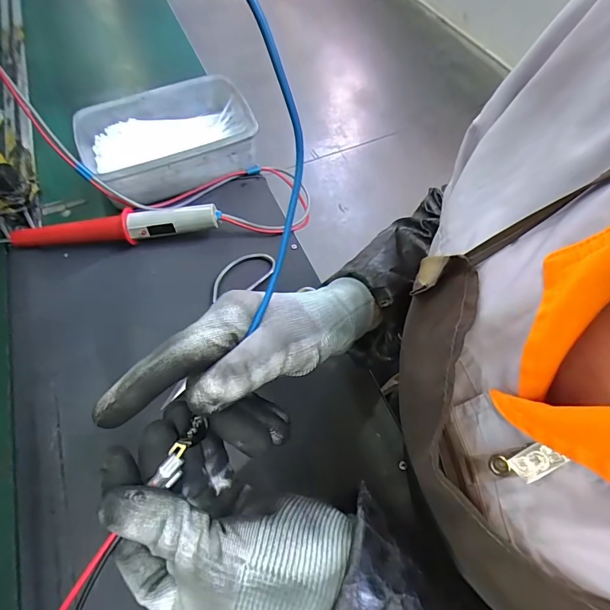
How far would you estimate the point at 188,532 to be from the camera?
194 mm

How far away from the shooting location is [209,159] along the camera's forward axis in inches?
20.70

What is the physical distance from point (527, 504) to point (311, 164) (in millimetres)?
1653

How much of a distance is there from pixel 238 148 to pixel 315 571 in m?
0.488

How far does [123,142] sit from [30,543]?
489mm

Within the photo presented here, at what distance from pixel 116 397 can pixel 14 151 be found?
605mm

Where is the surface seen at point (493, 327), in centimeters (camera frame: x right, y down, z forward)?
(9.7, 1.2, 20.7)

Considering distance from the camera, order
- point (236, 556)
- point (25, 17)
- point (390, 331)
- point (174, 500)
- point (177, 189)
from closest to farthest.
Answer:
point (236, 556), point (174, 500), point (390, 331), point (177, 189), point (25, 17)

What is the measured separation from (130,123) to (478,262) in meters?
0.543

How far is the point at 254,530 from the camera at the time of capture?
0.634ft

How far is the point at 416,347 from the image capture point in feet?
0.808

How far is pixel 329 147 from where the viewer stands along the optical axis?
1.755m

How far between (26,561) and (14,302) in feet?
0.915

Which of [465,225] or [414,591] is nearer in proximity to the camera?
[414,591]

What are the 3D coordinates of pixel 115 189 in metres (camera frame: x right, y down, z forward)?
(-0.237, -0.144, 0.500)

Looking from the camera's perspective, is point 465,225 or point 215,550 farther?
point 465,225

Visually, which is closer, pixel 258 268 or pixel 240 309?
pixel 240 309

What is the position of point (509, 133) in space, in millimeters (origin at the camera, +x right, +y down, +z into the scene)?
(111, -93, 217)

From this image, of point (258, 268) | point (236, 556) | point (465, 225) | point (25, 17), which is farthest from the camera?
point (25, 17)

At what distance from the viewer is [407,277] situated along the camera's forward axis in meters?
0.308

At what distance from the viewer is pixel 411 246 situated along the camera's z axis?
344 millimetres

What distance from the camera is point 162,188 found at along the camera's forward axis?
52.6 centimetres

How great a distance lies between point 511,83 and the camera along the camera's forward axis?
0.731 feet
